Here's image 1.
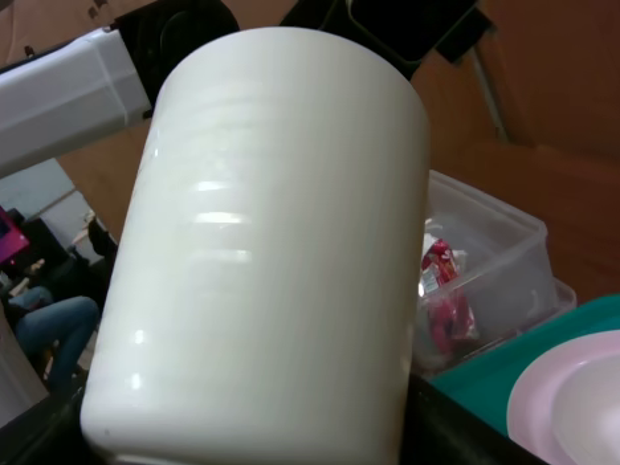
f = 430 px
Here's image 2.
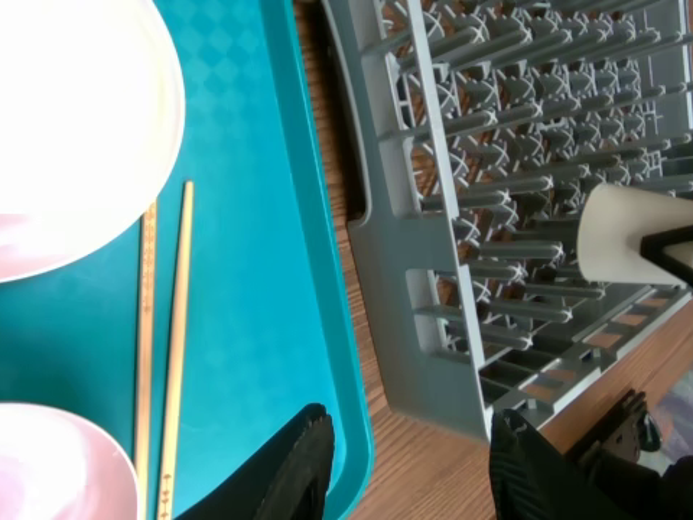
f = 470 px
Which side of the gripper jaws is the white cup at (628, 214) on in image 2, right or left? Right.
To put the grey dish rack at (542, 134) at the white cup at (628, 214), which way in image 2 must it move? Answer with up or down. Down.
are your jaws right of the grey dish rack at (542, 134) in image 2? No.
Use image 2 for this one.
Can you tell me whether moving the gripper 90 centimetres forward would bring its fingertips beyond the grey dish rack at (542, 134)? Yes.
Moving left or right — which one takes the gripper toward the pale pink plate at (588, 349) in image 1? Right.
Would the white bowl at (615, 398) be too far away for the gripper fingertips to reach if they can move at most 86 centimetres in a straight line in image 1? No.
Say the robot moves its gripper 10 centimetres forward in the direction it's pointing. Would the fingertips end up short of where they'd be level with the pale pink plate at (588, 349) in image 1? Yes.
